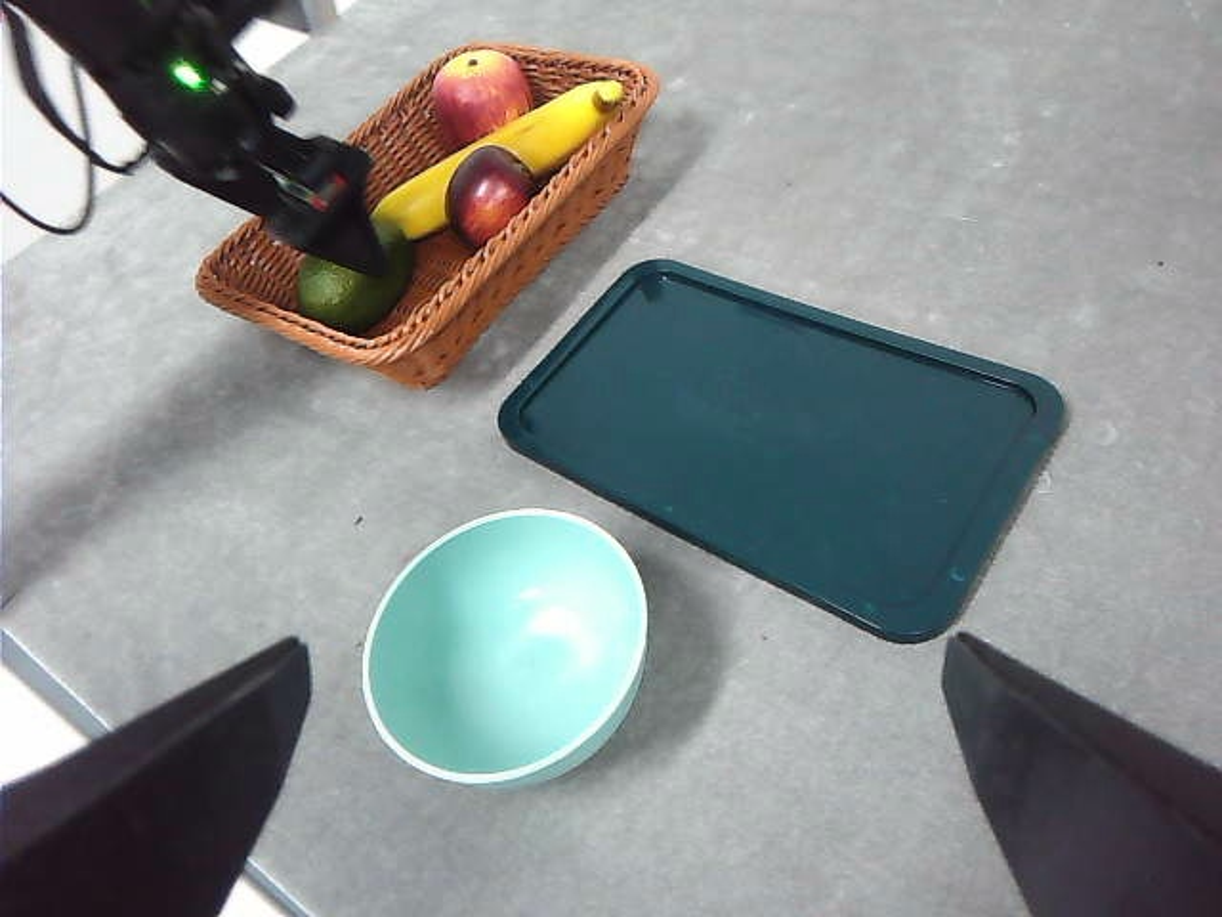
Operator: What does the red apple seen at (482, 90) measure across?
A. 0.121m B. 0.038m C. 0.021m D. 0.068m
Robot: D
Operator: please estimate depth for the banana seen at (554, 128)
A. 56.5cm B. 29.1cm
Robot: A
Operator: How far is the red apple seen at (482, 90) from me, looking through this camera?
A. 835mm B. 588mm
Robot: B
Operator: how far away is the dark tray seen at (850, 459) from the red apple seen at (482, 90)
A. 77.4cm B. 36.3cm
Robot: B
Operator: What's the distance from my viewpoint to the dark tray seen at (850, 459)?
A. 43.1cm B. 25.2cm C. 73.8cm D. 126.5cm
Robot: A
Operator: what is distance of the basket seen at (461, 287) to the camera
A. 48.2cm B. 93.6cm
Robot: A
